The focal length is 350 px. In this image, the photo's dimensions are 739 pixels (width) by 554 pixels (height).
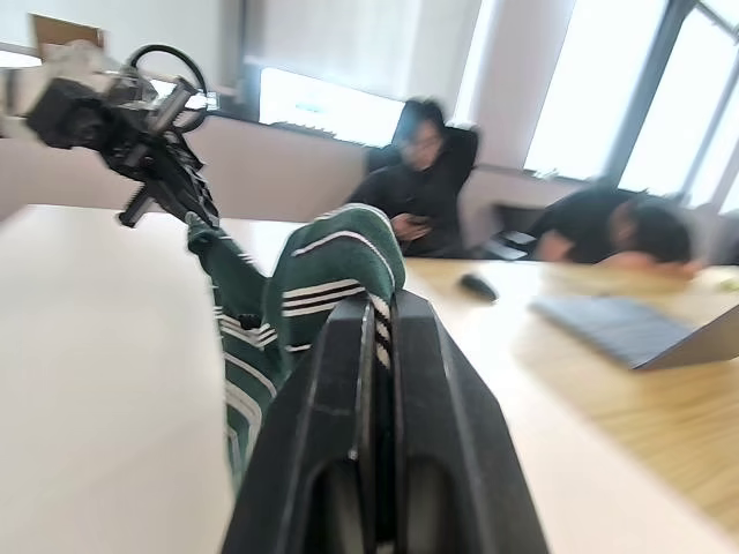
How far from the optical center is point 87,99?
0.253m

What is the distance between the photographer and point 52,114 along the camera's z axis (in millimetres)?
249

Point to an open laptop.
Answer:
[647, 329]

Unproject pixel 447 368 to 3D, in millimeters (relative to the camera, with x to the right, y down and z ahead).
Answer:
(15, 14, 67)

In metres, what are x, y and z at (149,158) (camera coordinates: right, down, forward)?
(-0.177, -0.108, 0.280)

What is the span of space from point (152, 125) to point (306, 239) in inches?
9.80

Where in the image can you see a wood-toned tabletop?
[599, 392]

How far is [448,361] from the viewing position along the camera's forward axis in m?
0.068

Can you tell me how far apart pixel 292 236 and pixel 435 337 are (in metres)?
0.067

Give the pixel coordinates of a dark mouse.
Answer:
(476, 286)

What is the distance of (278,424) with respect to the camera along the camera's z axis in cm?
6.3

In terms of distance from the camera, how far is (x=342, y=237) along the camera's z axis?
10.4 cm

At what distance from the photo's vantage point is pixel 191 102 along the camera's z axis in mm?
282

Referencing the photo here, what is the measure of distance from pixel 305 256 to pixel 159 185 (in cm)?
24.8

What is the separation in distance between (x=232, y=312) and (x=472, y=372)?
155 mm

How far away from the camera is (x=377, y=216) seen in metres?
0.112

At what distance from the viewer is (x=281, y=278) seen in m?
0.114
